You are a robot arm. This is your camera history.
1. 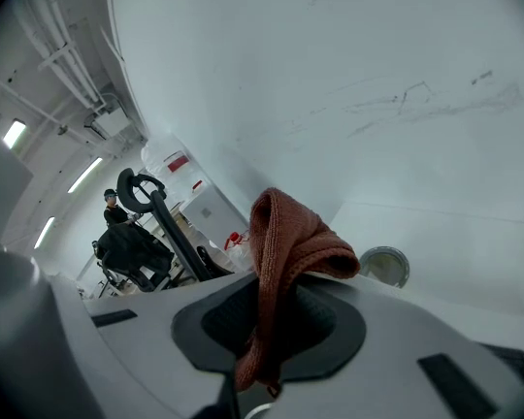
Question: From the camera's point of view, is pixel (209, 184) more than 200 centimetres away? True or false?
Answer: false

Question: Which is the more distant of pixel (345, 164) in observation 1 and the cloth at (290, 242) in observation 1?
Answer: pixel (345, 164) in observation 1

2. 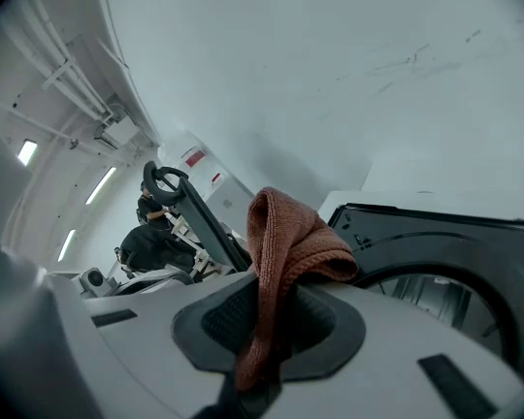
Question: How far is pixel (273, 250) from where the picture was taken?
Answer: 8 centimetres

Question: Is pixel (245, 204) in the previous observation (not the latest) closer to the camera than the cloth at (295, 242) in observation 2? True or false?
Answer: false

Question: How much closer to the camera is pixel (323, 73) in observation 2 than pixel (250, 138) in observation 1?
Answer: 16 centimetres

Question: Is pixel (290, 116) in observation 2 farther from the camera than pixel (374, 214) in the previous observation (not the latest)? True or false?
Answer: true

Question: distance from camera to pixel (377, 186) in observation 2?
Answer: 22 centimetres

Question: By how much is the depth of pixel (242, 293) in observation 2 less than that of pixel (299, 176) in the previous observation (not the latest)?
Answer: 23 centimetres

